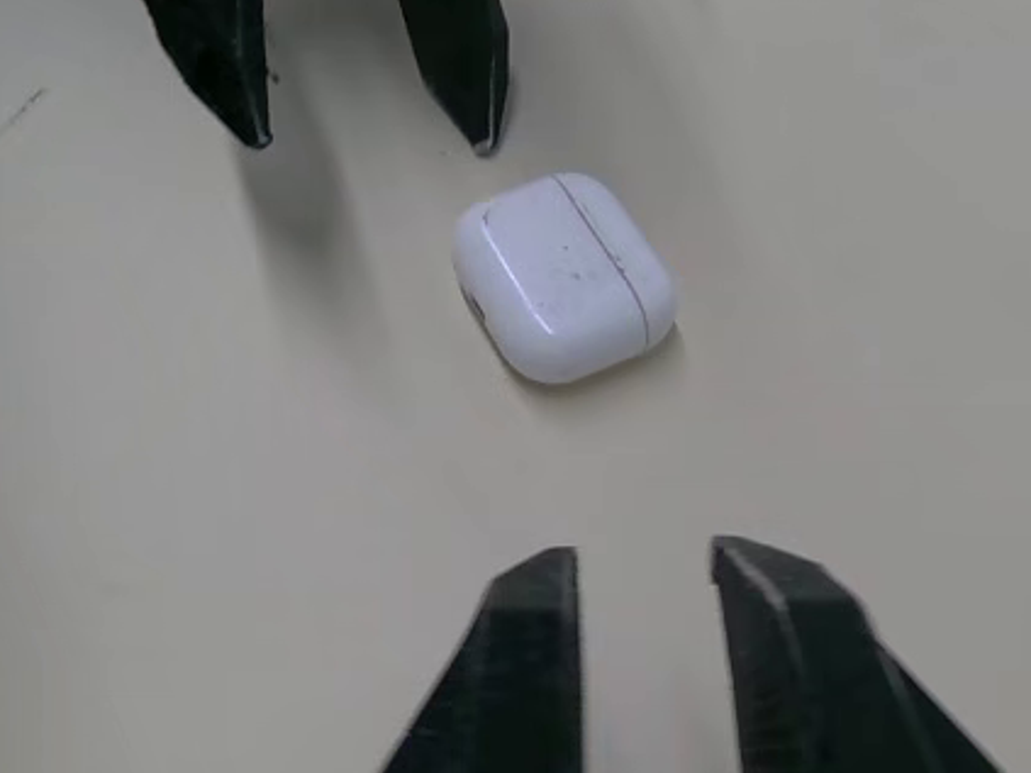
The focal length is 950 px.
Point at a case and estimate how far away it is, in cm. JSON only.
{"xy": [564, 276], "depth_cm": 21.5}
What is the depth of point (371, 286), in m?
0.23
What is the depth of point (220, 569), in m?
0.20
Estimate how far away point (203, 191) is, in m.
0.24
